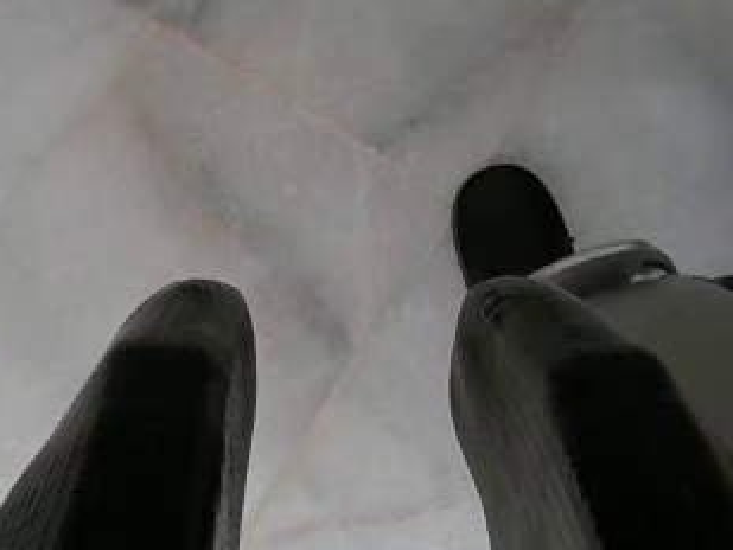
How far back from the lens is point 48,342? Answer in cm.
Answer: 69.6 cm.
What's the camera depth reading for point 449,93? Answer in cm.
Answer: It's 65.5 cm away.
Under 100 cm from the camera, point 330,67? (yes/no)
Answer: Yes
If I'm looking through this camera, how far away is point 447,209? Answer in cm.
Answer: Approximately 65.9 cm.
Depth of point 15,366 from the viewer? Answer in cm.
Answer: Somewhere near 70.1 cm.
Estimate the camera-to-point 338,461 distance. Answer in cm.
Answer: Point 338,461 sits about 67.8 cm away.
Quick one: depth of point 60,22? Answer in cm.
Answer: 67.8 cm, roughly.
